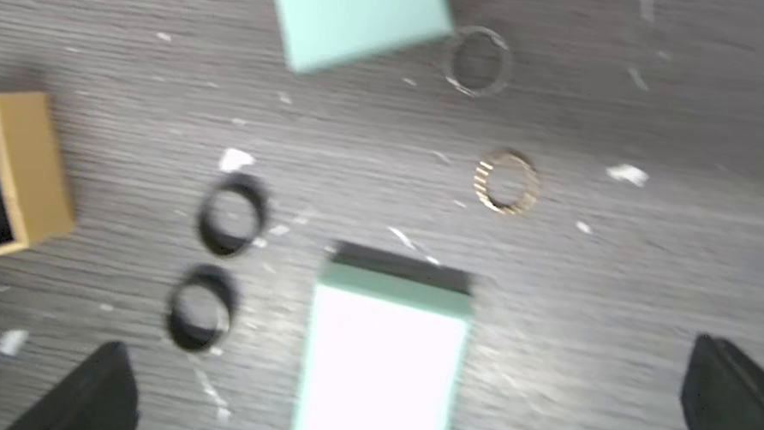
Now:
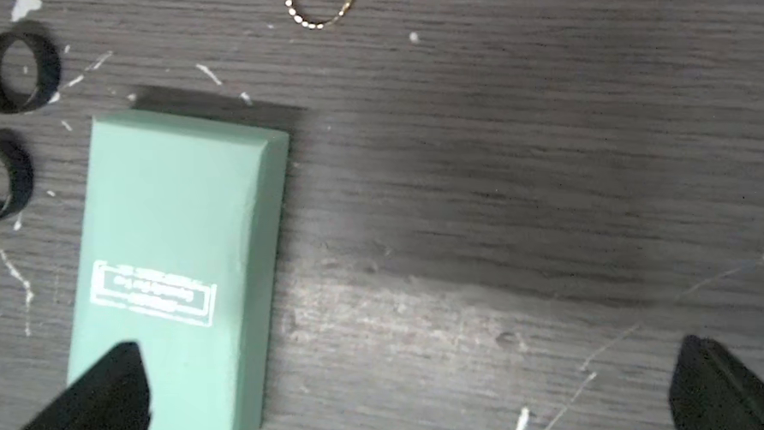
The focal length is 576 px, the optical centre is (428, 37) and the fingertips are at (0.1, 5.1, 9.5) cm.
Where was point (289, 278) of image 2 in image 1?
[461, 417]
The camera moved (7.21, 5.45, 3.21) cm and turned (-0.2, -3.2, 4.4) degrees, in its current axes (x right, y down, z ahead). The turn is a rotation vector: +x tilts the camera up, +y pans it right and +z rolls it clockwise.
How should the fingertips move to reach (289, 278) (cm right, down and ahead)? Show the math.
Same point in image 1: (461, 417)
Lens distortion: small
With the camera's turn undone = (461, 417) rotated by (0.2, 3.2, -4.4) degrees = (522, 412)
Parallax in x = 522 - 289 = 233 px
Pixels from centre = 522 - 428 = 94 px
Depth = (focal length * move right - pixels from centre * move ahead) / parallax = (576 * 7.21 - 94 * 3.21) / 233 = (4152.96 - 301.74) / 233 = 3851.22 / 233 = 16.5 cm
Right of the camera ~ -4.0 cm
Down from the camera ~ 6.4 cm
Offset = (right, down, depth) - fingertips = (-4.0, 6.4, 16.5) - (0.1, 5.1, 9.5) = (-4.1, 1.3, 7.0) cm
Would the fingertips close on that exact spot? no
